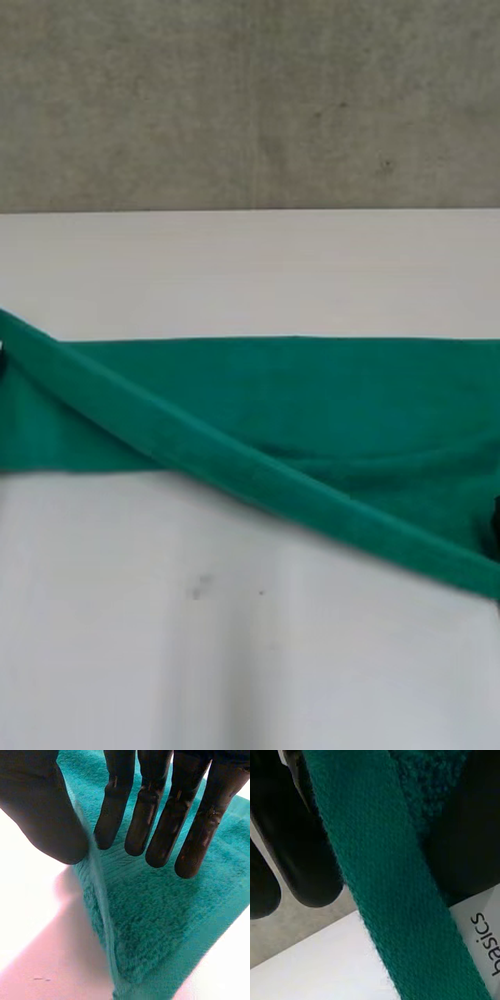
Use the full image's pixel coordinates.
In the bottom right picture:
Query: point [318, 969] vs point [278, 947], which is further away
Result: Point [278, 947]
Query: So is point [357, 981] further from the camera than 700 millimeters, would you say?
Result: No
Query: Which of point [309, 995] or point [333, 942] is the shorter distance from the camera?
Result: Point [309, 995]
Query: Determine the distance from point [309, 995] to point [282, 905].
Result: 205 millimeters
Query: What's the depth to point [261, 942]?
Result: 632 millimeters
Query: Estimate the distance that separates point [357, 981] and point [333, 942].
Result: 141 millimeters
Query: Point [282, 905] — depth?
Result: 626 millimeters
